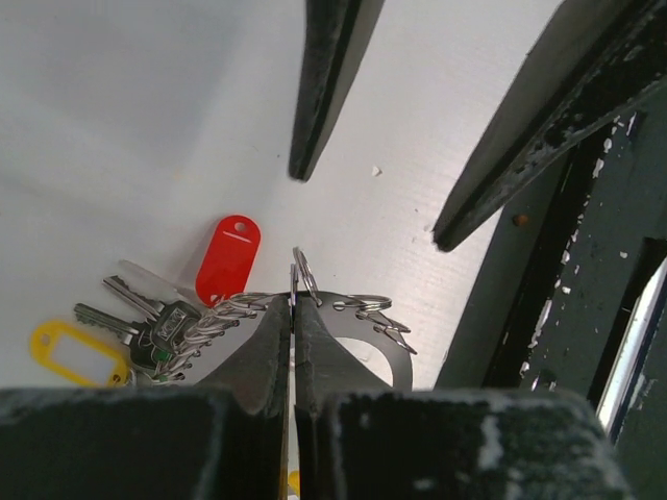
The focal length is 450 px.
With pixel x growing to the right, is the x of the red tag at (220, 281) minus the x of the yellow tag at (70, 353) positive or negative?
Positive

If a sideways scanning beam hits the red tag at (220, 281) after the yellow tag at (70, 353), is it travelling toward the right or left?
Right

